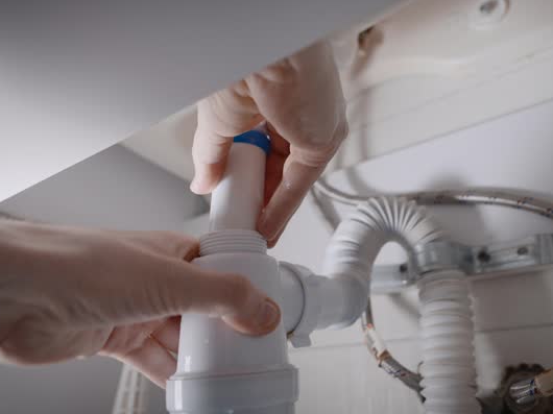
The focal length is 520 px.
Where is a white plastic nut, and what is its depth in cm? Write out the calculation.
Position in the image: (309, 305)
Edge pixels: (305, 346), (307, 268)
Size in pixels = √((307 - 305)² + (346 - 268)²) = 78 px
True size ≈ 5.0 cm
Distance from the camera = focal length × true size / size in pixels = 520 × 5.0 / 78 = 33.3 cm
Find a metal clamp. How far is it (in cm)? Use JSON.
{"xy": [504, 251], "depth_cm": 39.6}
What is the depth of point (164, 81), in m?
0.20
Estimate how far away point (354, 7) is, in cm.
17.8
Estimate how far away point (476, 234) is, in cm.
42.7
